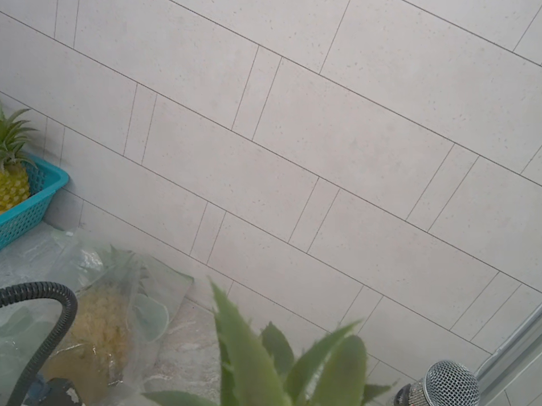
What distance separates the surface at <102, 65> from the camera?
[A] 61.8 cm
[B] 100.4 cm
[A]
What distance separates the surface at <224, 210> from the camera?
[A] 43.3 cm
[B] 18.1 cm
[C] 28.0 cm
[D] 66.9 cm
[D]
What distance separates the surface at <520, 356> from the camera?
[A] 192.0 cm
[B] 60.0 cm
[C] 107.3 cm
[B]
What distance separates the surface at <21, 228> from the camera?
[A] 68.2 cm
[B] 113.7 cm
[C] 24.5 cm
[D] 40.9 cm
[A]
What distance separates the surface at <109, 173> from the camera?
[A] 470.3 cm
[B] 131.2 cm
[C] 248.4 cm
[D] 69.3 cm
[D]
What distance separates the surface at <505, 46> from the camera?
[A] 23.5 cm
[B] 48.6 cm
[B]
